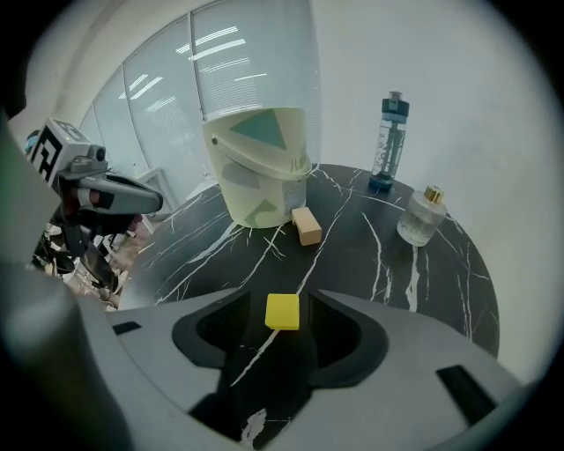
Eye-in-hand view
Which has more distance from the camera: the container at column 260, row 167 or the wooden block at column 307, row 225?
wooden block
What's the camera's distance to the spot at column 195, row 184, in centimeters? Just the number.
146.7
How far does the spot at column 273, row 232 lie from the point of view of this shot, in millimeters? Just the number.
235
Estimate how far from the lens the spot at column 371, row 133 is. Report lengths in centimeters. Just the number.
72.0
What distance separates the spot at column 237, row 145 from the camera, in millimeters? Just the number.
150
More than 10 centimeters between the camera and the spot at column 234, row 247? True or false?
True
